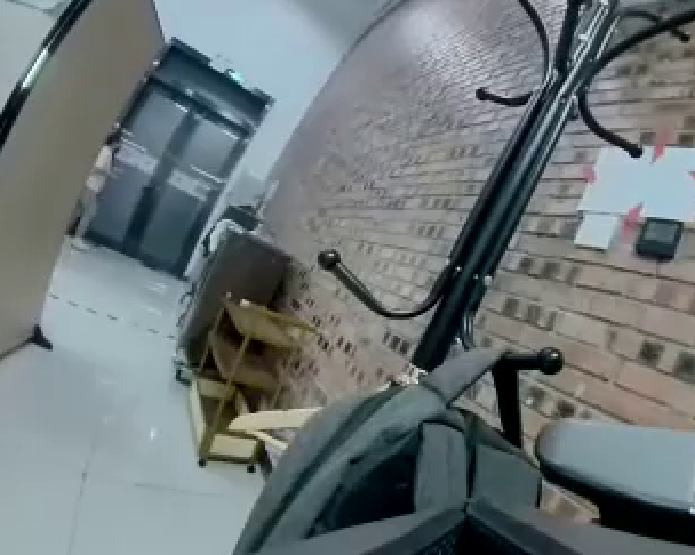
**Give the 3D distance separating the point at 520,316 and the point at 250,391. [cm] Just the number.**
165

**Give the 3D distance separating the point at 222,480 and the point at 184,147. [cm] Just the number.**
431

**Give the 3D distance separating the point at 378,135 and the point at 453,341. [cm] Just the number.**
195

**Hey, which is nearer the camera, the point at 250,391 or the point at 184,147?**
point at 250,391

**What is the distance between the camera and the point at 378,135 in cm? Just the number.**
204

**Of the two, the point at 236,407 and the point at 453,341, which is closest to the camera?**
point at 453,341

**Estimate the camera's range to the point at 520,316. [cm] Just the number.**
71

